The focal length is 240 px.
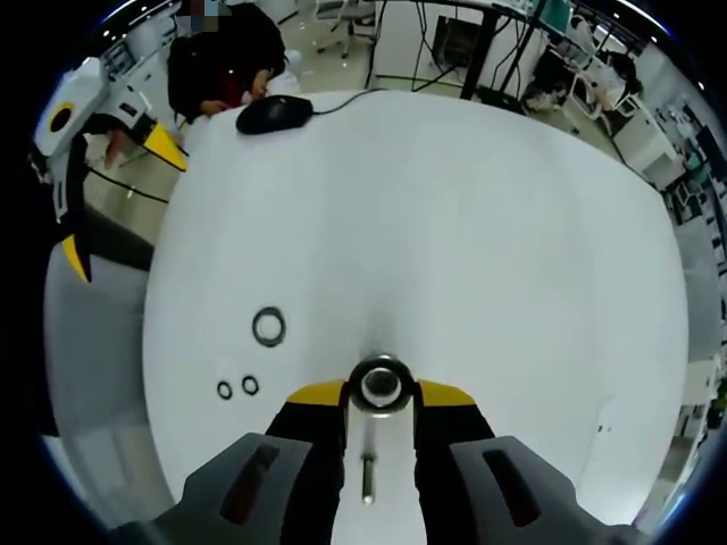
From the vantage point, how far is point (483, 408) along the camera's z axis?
0.570ft

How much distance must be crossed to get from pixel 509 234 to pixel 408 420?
199 millimetres

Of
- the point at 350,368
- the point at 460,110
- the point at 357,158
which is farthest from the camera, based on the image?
the point at 460,110

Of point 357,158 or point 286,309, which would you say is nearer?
point 286,309

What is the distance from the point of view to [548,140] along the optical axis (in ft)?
0.832

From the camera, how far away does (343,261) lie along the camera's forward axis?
206 millimetres

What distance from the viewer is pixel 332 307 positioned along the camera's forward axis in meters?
0.196

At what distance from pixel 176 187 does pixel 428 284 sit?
34.1cm

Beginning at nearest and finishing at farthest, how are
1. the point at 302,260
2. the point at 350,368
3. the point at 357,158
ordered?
the point at 350,368
the point at 302,260
the point at 357,158

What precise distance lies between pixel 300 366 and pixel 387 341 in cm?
7.5

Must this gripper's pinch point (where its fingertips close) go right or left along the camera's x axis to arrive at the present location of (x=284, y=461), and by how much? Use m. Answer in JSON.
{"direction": "left", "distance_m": 0.026}

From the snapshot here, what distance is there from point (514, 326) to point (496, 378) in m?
0.050

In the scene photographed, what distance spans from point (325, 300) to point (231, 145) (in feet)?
0.810

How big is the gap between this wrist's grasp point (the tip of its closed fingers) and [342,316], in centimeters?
8.0

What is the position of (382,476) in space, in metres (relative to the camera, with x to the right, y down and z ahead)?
(0.009, 0.173, 0.159)

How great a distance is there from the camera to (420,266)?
0.672 feet

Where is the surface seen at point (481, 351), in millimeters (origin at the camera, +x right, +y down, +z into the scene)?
(94, 63, 187)

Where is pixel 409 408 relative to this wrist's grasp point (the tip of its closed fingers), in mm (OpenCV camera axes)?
(27, 44, 50)

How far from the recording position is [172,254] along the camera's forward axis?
20.9 centimetres

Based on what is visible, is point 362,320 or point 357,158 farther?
point 357,158

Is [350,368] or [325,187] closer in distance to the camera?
[350,368]

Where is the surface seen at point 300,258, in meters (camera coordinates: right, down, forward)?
(-0.063, -0.018, 0.206)

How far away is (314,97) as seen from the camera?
0.858ft

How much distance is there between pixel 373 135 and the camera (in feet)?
0.793

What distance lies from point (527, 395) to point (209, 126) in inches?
21.34

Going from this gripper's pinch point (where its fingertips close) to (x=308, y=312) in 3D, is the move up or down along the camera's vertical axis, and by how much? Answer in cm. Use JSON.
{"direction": "up", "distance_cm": 3.3}

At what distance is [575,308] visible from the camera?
0.195 m
